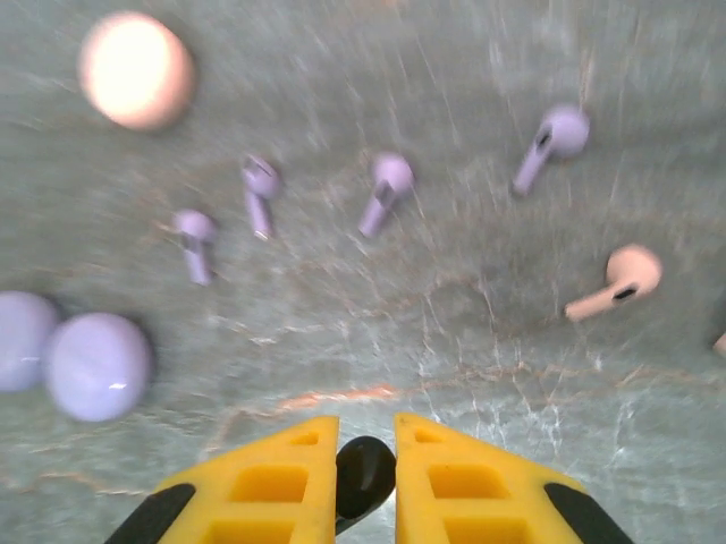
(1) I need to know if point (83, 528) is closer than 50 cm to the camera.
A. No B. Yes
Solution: B
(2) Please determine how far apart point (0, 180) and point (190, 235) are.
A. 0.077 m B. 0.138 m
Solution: B
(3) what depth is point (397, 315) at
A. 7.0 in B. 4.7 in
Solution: A
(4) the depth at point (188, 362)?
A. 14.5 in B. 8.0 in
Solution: B
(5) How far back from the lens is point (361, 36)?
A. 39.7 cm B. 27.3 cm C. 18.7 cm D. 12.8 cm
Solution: C
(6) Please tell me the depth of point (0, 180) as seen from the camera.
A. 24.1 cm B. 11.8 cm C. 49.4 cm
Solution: A
